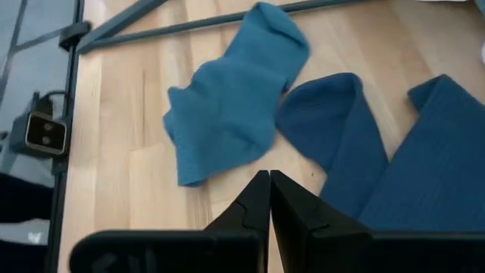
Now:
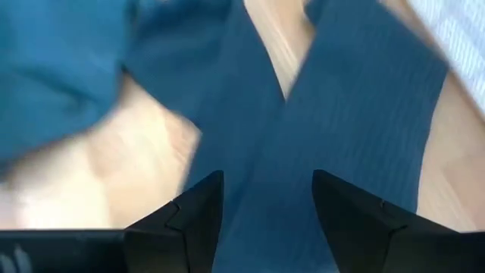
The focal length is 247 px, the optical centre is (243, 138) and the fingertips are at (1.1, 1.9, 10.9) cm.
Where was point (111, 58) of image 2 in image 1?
[270, 119]
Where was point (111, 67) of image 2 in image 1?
[270, 125]
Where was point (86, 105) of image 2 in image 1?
[252, 147]
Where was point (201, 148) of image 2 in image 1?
[326, 187]
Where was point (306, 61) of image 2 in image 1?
[407, 135]
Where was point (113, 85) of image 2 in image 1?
[269, 135]
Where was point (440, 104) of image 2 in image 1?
out of view
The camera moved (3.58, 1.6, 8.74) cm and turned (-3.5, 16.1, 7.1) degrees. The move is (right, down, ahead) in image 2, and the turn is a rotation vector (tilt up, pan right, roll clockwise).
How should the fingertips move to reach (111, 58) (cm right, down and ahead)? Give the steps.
In image 1: (270, 119)
Lens distortion: small
Without the rotation = (270, 119) rotated by (3.5, -16.1, -7.1) degrees = (197, 105)
Parallax in x = 197 − 111 = 86 px
Pixels from centre = 197 − 243 = -46 px
Depth = (focal length × move right − pixels from centre × move ahead) / parallax = (247 × 3.58 − (-46) × 8.74) / 86 = (884.26 − (-402.04)) / 86 = 1286.3 / 86 = 15.0 cm
Right of the camera = (x − centre x) × depth / focal length = (111 − 243) × 15.0 / 247 = -8.0 cm
Down from the camera = (y − centre y) × depth / focal length = (58 − 138) × 15.0 / 247 = -4.9 cm
From the fingertips = (right, down, depth) − fingertips = (-8.0, -4.9, 15.0) − (1.1, 1.9, 10.9) = (-9.1, -6.8, 4.1) cm
Between the fingers? no
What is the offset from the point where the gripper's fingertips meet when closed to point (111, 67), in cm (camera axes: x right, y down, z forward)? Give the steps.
In image 1: (270, 125)
Lens distortion: small
Without the rotation = (270, 125) rotated by (3.5, -16.1, -7.1) degrees = (197, 111)
Parallax in x = 197 − 111 = 86 px
Pixels from centre = 197 − 243 = -46 px
Depth = (focal length × move right − pixels from centre × move ahead) / parallax = (247 × 3.58 − (-46) × 8.74) / 86 = (884.26 − (-402.04)) / 86 = 1286.3 / 86 = 15.0 cm
Right of the camera = (x − centre x) × depth / focal length = (111 − 243) × 15.0 / 247 = -8.0 cm
Down from the camera = (y − centre y) × depth / focal length = (67 − 138) × 15.0 / 247 = -4.3 cm
From the fingertips = (right, down, depth) − fingertips = (-8.0, -4.3, 15.0) − (1.1, 1.9, 10.9) = (-9.1, -6.2, 4.1) cm
Between the fingers? no
